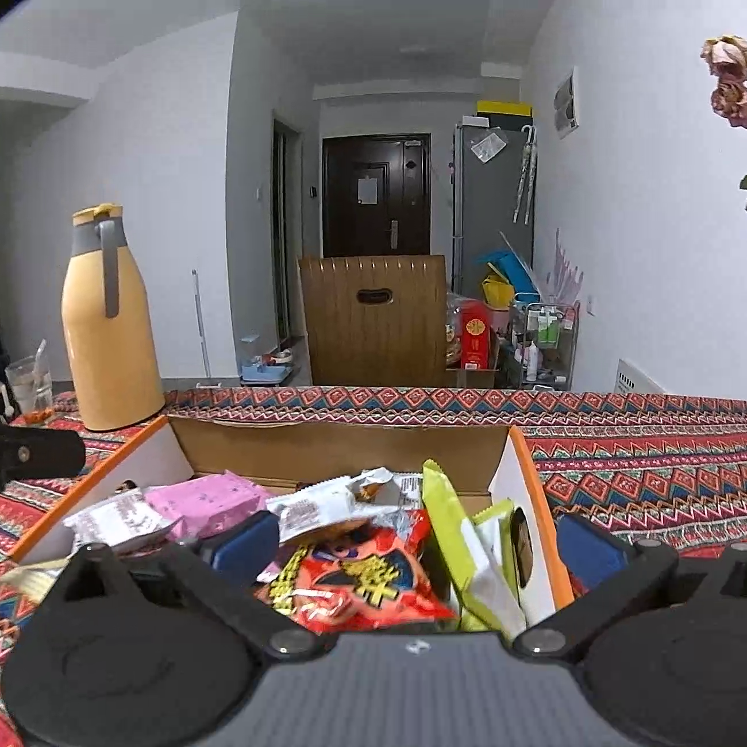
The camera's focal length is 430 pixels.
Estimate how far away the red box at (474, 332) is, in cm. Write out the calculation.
Physical size ≈ 31.1 cm
Endpoints: (474, 301), (475, 369)
Apparent size = √((475 - 474)² + (369 - 301)²) = 68 px
Distance = focal length × physical size / apparent size = 430 × 31.1 / 68 = 196.7 cm
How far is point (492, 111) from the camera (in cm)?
250.8
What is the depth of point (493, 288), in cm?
254.2
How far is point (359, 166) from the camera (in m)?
4.112
